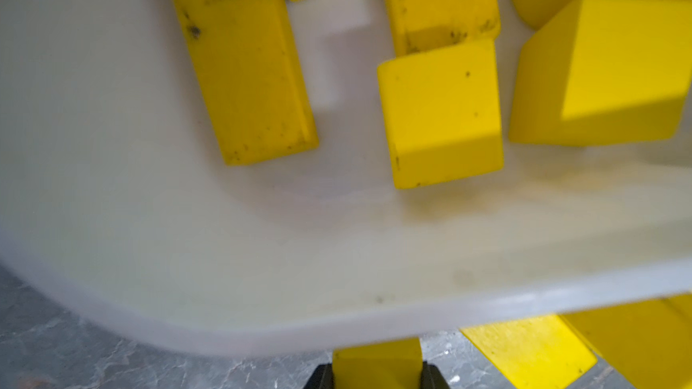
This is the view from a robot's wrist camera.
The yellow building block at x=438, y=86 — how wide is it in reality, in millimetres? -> 29 mm
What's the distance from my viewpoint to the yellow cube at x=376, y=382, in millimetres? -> 83 mm
